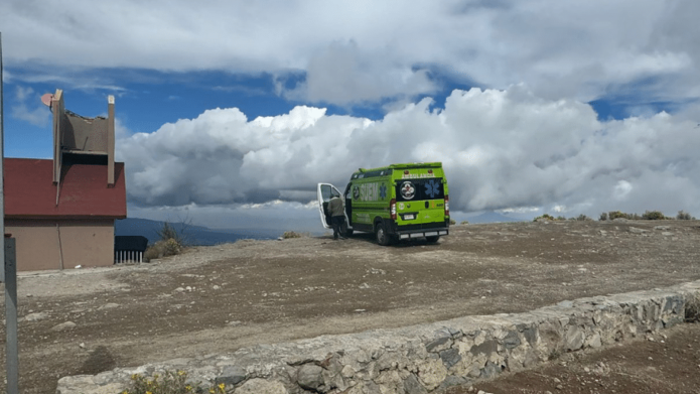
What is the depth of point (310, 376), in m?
4.738
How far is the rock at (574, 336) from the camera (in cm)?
672.3
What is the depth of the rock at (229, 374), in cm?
434.8
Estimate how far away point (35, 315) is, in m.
7.301
